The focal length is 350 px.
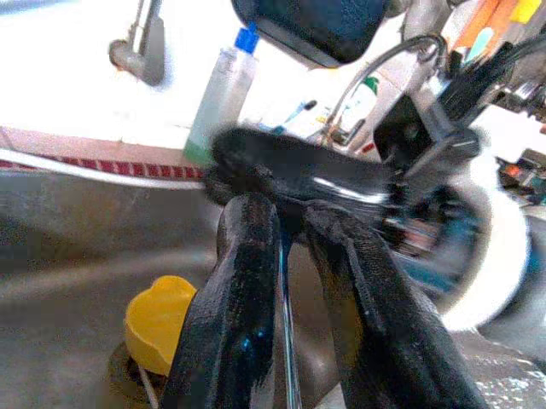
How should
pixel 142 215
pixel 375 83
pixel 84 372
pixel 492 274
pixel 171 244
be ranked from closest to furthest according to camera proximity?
pixel 492 274, pixel 84 372, pixel 142 215, pixel 171 244, pixel 375 83

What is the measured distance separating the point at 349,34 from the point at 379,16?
6.2cm

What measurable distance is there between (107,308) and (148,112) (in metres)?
0.259

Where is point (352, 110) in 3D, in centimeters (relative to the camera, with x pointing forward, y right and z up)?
(72.5, 16.3, 20.1)

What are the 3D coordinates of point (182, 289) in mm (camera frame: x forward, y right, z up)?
(419, -112, -100)

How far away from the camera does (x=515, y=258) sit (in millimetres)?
123

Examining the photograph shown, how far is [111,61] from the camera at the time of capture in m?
0.404

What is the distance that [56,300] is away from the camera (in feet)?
1.233

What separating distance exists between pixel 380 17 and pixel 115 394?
612 mm

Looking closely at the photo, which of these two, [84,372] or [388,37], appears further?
[388,37]

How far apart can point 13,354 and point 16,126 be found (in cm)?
22.9

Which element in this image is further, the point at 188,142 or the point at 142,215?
the point at 188,142

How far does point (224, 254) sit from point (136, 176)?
14.41 inches

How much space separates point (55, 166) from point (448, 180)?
343 millimetres

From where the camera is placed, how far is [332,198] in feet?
0.412

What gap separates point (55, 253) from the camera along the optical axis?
1.226 ft

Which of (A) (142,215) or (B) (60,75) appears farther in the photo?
(A) (142,215)

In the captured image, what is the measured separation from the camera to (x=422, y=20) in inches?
29.46

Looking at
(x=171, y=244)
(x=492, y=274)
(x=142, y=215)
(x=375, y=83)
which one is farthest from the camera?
(x=375, y=83)

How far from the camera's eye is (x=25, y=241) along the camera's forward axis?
34.3 cm

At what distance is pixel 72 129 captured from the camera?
0.413 metres

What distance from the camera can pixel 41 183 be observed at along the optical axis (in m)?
0.326

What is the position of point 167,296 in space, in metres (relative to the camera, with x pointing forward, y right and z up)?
(0.400, -0.124, -0.105)
